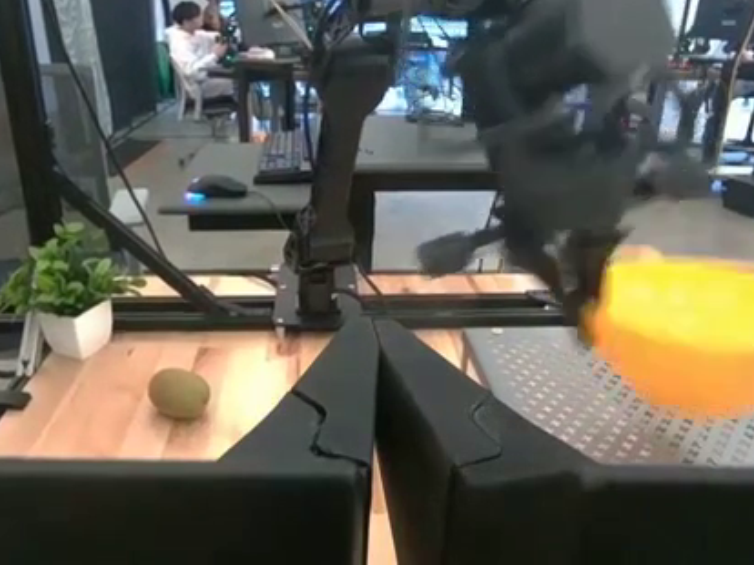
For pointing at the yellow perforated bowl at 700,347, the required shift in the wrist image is down.
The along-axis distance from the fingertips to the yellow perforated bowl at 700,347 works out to 18.7 centimeters.
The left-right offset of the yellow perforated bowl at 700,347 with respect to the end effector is 19.4 centimeters to the right.
